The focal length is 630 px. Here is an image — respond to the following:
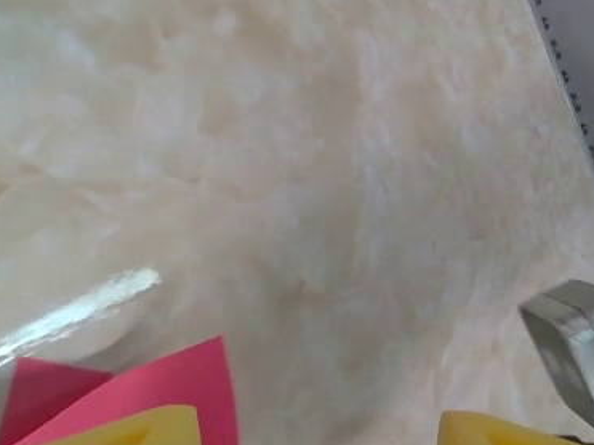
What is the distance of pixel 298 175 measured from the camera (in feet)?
1.021

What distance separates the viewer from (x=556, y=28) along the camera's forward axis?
634mm

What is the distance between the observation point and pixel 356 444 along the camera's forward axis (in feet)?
0.993

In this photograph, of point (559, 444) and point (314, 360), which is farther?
point (314, 360)

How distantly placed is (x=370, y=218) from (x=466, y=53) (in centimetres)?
18.4

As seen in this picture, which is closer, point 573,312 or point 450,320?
point 573,312

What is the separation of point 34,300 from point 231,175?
10.2 centimetres

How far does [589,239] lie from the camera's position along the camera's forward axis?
53.5 cm

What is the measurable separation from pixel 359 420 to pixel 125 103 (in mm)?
182

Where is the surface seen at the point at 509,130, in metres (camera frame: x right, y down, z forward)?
(0.162, -0.070, 0.474)

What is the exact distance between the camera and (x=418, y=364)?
0.346 metres

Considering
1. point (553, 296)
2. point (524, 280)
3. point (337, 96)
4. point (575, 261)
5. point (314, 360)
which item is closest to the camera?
point (553, 296)

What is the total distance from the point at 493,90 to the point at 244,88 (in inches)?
9.77

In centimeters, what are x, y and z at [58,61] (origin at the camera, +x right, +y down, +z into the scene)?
(-8.9, -6.0, 23.7)

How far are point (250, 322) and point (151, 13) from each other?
0.140m

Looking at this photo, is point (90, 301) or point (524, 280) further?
point (524, 280)

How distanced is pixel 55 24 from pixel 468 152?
0.282m

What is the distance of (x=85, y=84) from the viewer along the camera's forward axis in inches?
9.56

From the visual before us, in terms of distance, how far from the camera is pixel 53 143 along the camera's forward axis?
230 millimetres

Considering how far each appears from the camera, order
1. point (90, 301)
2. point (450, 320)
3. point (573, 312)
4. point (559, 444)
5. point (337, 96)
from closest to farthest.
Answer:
1. point (559, 444)
2. point (573, 312)
3. point (90, 301)
4. point (337, 96)
5. point (450, 320)

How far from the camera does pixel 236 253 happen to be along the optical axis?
27.6cm

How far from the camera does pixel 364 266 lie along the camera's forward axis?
1.087 ft

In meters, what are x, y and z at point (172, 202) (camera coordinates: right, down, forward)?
(-0.051, -0.008, 0.259)
